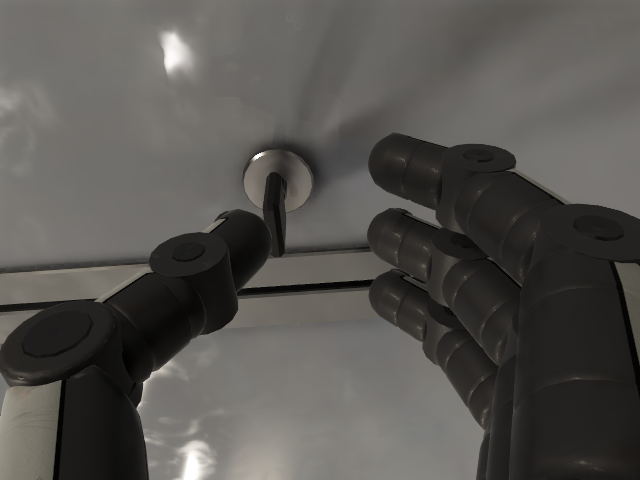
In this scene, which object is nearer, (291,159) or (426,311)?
(426,311)

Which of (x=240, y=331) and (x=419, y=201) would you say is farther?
(x=240, y=331)

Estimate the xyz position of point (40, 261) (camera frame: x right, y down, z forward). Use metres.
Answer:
(-0.139, 0.011, 0.224)

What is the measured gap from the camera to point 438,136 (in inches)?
7.67

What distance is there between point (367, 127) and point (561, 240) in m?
0.130

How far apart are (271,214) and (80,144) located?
0.309 feet

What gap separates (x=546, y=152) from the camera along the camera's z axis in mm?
201

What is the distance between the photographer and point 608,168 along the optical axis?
20.7 centimetres

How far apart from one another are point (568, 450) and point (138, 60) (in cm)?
18.3

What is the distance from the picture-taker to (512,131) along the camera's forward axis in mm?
195

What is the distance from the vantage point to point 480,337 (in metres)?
0.100

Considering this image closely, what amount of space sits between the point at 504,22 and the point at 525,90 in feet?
0.097

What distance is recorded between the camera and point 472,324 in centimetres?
10.1

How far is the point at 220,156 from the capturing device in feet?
0.644

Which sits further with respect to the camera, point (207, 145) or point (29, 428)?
point (207, 145)

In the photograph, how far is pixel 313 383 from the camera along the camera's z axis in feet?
0.934

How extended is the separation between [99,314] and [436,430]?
0.286 meters

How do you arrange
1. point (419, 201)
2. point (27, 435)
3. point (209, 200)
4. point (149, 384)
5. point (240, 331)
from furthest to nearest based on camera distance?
point (149, 384), point (240, 331), point (209, 200), point (419, 201), point (27, 435)

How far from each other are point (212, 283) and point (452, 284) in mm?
58

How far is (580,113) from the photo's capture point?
19.2 cm

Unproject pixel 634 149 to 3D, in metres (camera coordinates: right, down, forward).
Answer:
(0.141, -0.041, 0.202)

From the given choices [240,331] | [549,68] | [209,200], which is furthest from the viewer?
[240,331]

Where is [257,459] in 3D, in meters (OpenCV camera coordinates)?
(-0.046, 0.161, 0.331)
